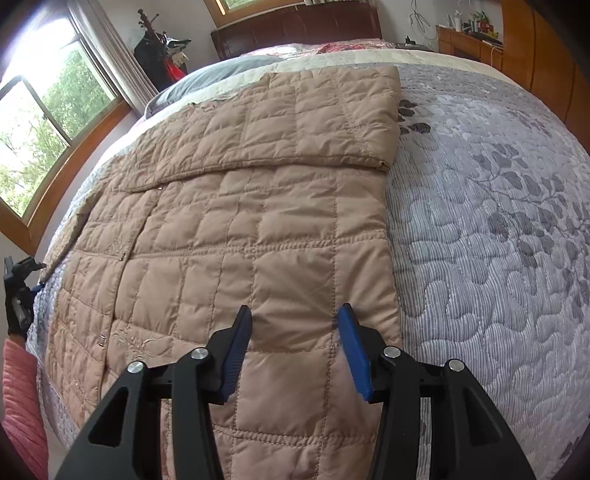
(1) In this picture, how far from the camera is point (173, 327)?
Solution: Estimated at 137 mm.
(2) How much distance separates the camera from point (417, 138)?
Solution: 185 mm or so.
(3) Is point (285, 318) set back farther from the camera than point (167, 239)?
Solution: no
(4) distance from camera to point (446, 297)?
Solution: Point (446, 297) sits about 116 mm away.
